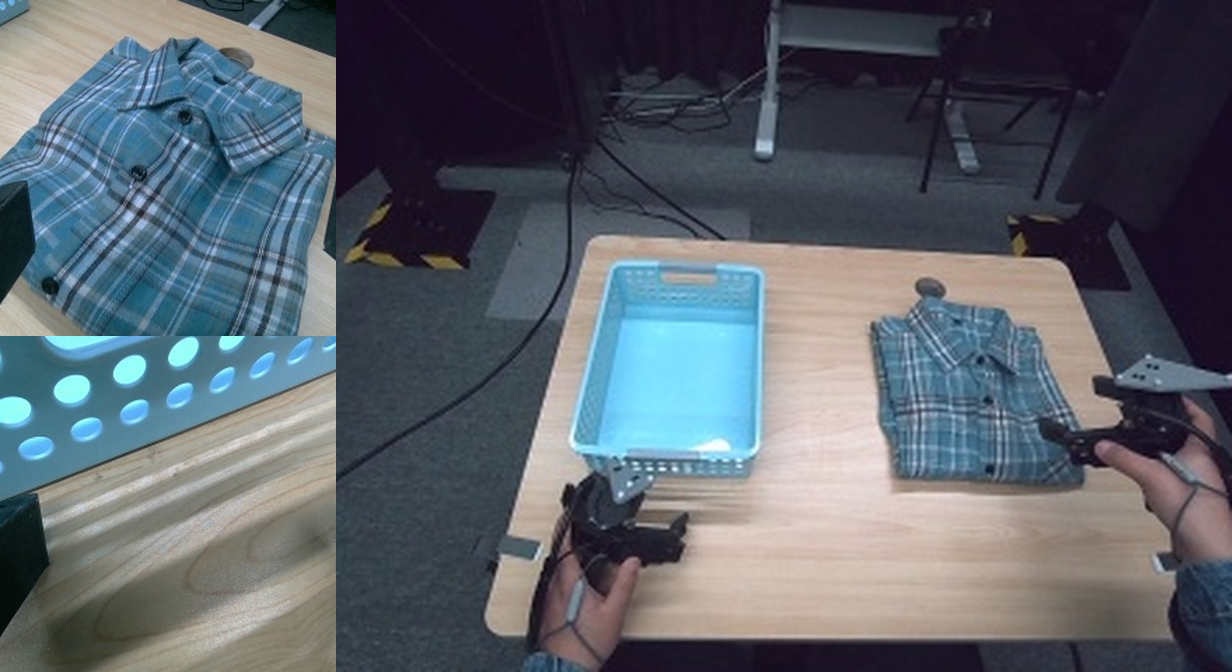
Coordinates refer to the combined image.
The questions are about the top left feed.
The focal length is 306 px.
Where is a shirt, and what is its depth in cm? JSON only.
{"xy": [161, 203], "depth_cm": 20.4}
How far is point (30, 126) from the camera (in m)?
0.298
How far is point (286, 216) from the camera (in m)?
0.222
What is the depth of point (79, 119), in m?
0.250
